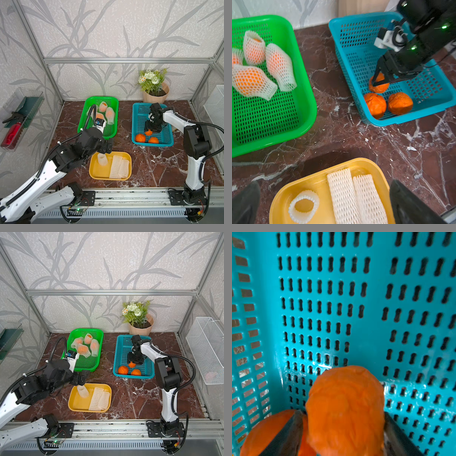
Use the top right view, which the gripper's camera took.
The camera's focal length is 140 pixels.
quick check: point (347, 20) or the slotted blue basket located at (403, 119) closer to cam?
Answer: the slotted blue basket located at (403, 119)
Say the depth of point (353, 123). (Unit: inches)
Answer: 16.5 in
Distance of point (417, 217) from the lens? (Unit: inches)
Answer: 2.9 in
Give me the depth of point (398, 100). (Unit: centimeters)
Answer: 41.1 cm
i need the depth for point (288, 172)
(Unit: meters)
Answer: 0.325 m
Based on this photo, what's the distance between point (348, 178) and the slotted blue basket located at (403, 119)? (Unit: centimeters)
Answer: 18.1 cm
